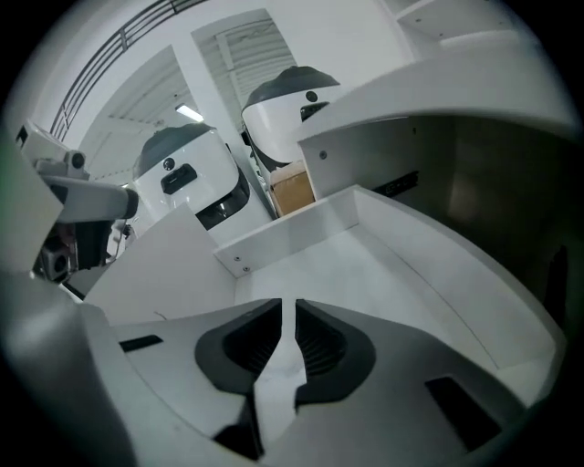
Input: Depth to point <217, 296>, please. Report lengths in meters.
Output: 0.205 m
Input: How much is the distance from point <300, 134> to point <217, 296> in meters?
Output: 0.294 m
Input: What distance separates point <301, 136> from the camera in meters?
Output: 0.186 m
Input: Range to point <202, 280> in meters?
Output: 0.190 m
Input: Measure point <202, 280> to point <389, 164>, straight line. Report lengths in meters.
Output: 0.421 m
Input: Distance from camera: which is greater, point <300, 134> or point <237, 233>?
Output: point <237, 233>
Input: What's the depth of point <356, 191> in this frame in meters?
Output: 0.227 m
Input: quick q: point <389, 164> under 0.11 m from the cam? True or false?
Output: false
